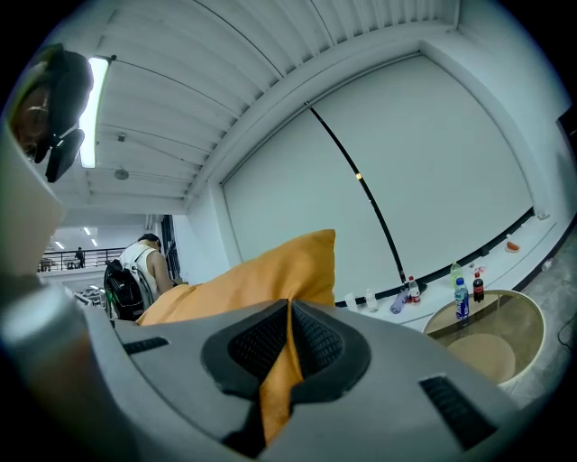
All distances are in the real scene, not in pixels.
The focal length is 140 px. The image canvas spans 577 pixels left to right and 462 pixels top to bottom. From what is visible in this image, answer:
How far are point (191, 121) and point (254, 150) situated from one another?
89.4 cm

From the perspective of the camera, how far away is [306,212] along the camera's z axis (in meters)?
1.328

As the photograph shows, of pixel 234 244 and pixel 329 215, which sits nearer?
pixel 329 215

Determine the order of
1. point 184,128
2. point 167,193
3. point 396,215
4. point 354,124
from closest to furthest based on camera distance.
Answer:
1. point 396,215
2. point 354,124
3. point 184,128
4. point 167,193

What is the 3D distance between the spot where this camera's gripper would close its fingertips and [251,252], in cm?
173.5

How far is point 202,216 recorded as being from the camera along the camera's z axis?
2.058 meters

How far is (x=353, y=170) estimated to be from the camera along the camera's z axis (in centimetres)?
106.7

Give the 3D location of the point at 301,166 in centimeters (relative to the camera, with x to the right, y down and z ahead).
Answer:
(12.2, -68.6, 132.9)

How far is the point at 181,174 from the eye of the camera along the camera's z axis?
181.9cm

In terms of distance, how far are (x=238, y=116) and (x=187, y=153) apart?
914mm

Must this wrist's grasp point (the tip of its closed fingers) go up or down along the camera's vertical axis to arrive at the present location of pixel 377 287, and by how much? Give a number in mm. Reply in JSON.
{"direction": "down", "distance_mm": 415}

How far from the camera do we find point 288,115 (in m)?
1.327

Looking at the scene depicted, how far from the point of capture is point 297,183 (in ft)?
4.464

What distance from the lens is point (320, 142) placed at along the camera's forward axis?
1204 mm

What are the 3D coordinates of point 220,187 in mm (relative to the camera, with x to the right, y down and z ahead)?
(-1150, -750, 2051)

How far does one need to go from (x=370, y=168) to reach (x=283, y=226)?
3.302ft

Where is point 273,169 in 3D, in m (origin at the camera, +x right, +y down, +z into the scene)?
(-0.192, -0.749, 1.517)

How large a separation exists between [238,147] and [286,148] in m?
0.701

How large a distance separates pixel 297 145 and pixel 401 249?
1.424m

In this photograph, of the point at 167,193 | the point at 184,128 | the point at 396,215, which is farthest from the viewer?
the point at 167,193

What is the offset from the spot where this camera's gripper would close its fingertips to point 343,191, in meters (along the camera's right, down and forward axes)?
(0.484, -0.412, 1.020)

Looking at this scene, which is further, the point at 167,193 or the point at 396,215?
the point at 167,193

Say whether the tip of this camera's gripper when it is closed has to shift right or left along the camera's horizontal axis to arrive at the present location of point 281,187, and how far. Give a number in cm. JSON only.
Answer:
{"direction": "left", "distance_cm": 8.3}

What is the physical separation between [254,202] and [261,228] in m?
0.354

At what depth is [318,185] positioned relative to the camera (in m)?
1.245

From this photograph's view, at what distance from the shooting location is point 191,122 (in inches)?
45.54
